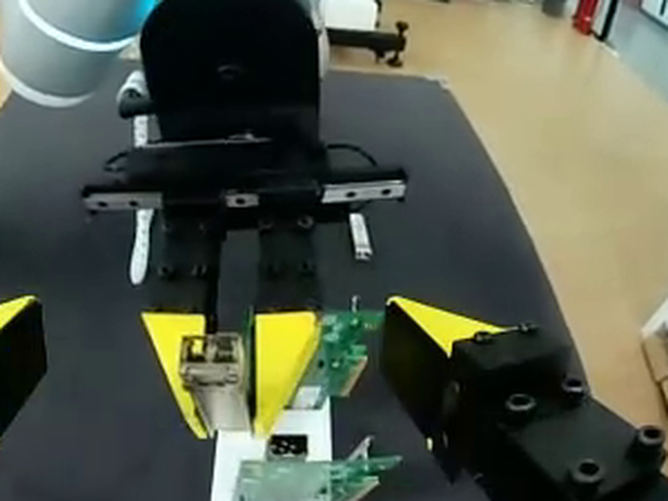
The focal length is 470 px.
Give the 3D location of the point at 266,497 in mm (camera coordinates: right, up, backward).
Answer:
(-28, -132, -223)

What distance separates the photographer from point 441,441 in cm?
9.1

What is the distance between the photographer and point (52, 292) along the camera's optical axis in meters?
0.361

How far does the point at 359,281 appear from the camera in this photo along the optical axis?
432mm

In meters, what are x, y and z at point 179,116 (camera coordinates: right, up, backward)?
(-0.063, 0.054, -0.180)

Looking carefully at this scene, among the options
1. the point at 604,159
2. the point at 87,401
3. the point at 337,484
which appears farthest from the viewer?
the point at 604,159

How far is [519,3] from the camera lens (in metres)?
3.802

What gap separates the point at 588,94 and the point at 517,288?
9.044 ft

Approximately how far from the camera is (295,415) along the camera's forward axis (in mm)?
323

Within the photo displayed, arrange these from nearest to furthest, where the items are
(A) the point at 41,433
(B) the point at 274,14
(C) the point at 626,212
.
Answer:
(B) the point at 274,14 → (A) the point at 41,433 → (C) the point at 626,212

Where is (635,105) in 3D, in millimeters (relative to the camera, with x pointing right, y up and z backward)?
(2094, 797, -2610)

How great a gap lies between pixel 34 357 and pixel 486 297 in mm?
406

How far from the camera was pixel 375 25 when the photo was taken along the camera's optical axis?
7.932 ft

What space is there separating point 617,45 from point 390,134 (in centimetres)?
415.8

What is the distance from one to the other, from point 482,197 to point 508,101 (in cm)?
208.6

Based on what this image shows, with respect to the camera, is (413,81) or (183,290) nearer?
(183,290)

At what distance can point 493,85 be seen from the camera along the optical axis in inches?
95.73

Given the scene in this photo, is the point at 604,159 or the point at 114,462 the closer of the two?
the point at 114,462

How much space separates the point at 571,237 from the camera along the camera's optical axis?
1666mm

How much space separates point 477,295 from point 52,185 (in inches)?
17.99

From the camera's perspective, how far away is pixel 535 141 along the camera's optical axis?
82.50 inches

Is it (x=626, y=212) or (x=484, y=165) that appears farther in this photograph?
(x=626, y=212)

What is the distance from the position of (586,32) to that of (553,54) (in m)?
1.138
